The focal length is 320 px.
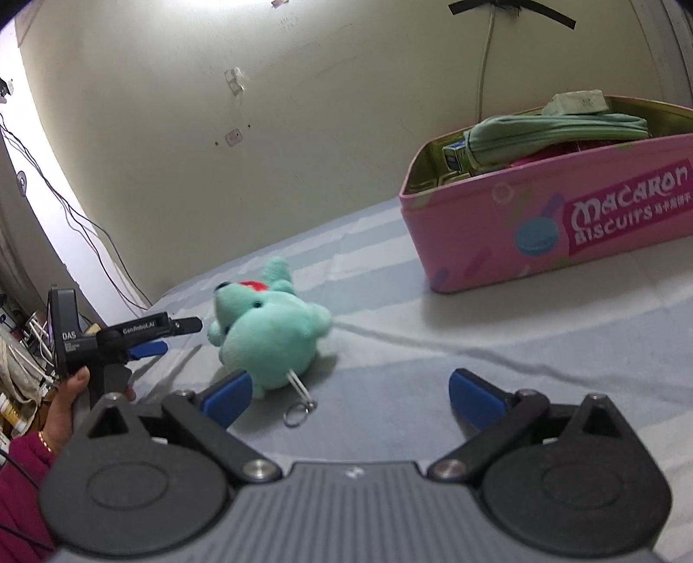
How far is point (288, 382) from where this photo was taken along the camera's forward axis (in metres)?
0.218

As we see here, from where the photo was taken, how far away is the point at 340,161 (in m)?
0.464

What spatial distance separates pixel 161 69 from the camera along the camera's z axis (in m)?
0.385

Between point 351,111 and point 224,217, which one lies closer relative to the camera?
point 351,111

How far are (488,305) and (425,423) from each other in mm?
86

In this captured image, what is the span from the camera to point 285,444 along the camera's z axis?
0.568 ft

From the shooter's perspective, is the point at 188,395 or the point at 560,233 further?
the point at 560,233

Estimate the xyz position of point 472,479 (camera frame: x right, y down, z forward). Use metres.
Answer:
(0.024, 0.036, 0.057)

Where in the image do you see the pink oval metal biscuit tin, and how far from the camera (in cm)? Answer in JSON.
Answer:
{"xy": [498, 234], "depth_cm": 18.2}

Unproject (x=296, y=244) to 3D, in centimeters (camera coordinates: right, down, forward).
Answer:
(-9.0, -8.6, 48.0)

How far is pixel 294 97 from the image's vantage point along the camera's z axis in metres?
0.411

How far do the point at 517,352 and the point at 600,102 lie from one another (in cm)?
25.1

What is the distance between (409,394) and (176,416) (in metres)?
0.122

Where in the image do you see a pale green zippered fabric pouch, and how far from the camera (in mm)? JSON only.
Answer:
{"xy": [555, 134], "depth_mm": 201}

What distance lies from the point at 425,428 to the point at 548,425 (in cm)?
7.5

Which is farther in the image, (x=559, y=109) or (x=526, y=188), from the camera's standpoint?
(x=559, y=109)

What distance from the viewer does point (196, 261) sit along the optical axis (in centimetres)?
61.9

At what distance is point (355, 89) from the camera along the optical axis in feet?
1.294

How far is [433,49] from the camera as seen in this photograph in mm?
340
